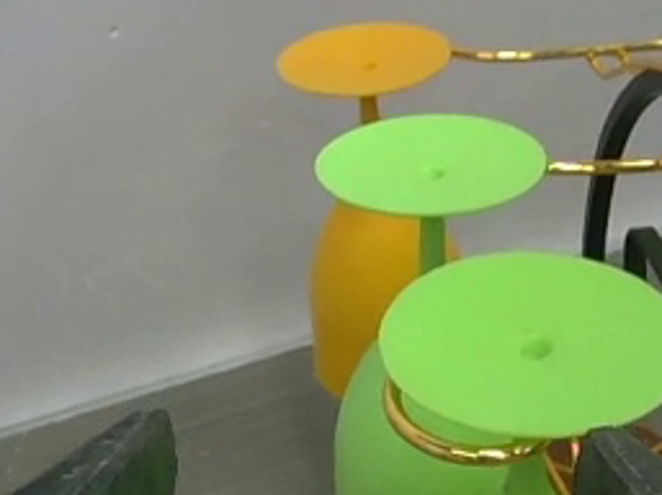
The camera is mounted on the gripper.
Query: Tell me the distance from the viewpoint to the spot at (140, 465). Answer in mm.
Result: 130 millimeters.
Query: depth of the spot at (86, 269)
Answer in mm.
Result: 648 millimeters.
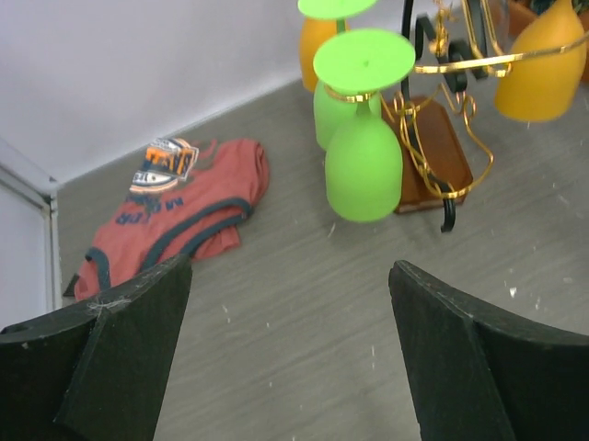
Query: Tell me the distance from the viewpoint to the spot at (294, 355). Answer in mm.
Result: 452 millimeters.
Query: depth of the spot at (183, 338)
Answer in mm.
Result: 491 millimeters.
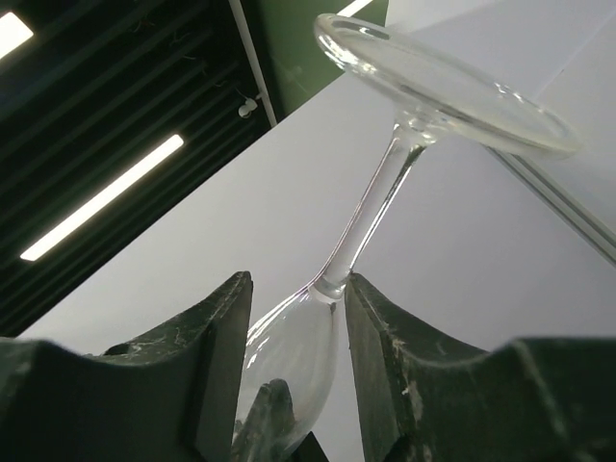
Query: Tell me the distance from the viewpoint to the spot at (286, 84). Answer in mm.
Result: 2259 millimeters.
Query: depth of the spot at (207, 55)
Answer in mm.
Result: 2053 millimeters.
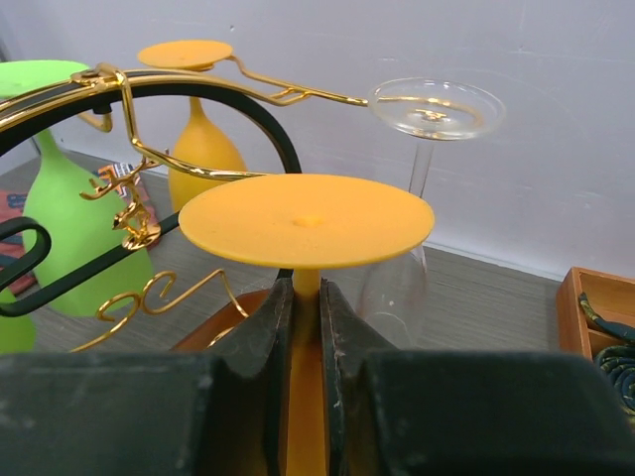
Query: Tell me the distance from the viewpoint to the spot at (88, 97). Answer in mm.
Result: 159 millimeters.
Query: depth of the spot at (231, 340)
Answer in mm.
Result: 88 millimeters.
